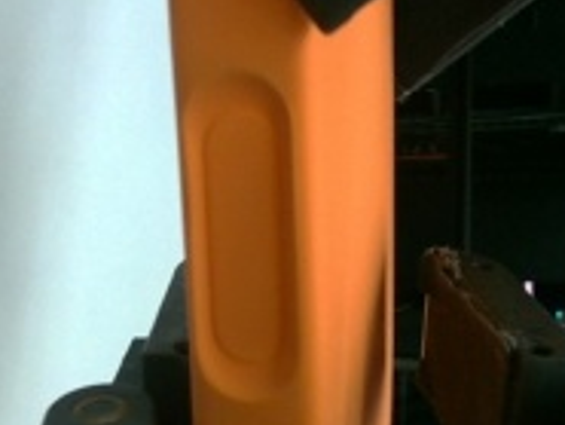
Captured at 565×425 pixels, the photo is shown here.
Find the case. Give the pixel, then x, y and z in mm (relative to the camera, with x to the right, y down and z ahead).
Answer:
(291,276), at (1, 5, 47)

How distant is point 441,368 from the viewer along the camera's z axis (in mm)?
92

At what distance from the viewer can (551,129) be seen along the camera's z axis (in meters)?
2.085

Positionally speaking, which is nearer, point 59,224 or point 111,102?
point 59,224

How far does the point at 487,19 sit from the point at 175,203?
0.220 meters

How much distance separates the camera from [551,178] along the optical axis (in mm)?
2089

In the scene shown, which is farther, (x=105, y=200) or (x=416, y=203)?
(x=416, y=203)

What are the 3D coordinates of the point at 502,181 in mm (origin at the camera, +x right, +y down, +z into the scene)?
(693, -94, 2106)

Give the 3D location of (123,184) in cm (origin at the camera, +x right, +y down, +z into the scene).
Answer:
(-6.5, -1.1, 27.2)

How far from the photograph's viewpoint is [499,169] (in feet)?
7.070

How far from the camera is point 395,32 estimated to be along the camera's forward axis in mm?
121

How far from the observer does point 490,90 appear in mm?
2001

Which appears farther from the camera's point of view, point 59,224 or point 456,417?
point 59,224

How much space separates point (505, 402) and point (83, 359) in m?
0.197

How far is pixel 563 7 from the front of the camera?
180.9 cm

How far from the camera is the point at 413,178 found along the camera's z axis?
79.60 inches

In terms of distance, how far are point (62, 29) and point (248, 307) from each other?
0.216 meters

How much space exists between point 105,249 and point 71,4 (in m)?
0.090
